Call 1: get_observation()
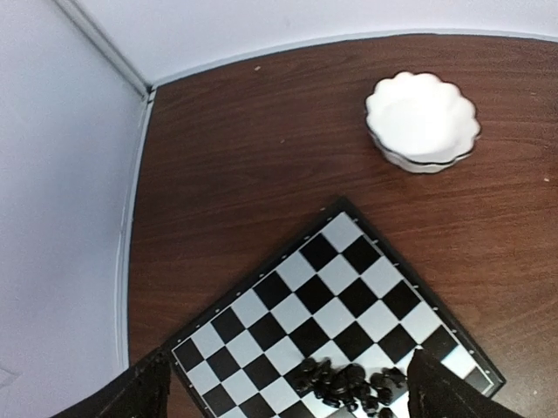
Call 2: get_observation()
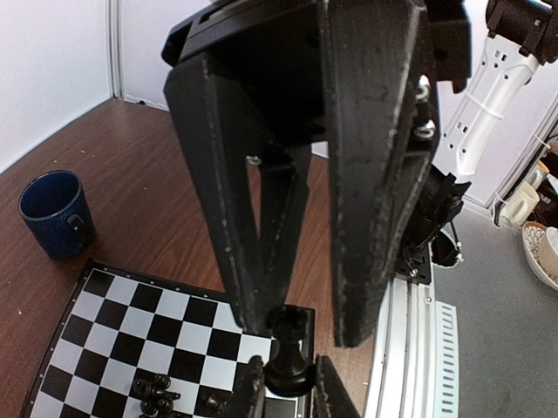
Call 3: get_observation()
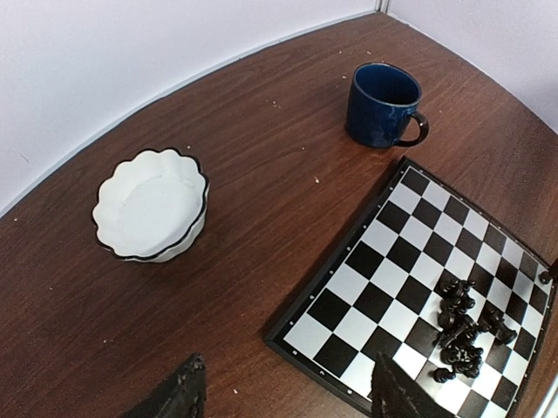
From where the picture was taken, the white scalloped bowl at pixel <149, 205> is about 0.325m away.
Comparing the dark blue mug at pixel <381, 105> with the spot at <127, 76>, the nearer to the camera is the dark blue mug at pixel <381, 105>.
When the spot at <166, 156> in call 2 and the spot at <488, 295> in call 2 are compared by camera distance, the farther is the spot at <166, 156> in call 2.
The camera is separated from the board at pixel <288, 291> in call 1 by 0.301m.
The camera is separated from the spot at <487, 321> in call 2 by 0.368m.
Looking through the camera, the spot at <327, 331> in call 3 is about 0.258m away.
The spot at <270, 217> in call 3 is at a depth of 0.331m.
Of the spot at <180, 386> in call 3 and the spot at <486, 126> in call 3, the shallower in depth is the spot at <180, 386> in call 3.
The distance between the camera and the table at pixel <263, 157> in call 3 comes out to 0.370m.
